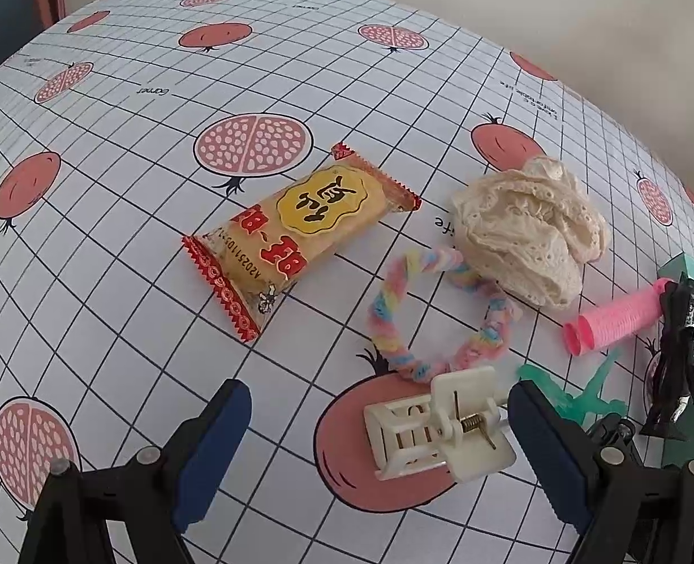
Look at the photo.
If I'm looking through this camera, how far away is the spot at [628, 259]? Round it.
The spot at [628, 259] sits about 0.20 m away.
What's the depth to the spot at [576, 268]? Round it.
That's 0.15 m.
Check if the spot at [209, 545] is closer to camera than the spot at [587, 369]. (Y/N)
Y.
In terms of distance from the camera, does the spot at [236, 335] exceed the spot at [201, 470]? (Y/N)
Y.
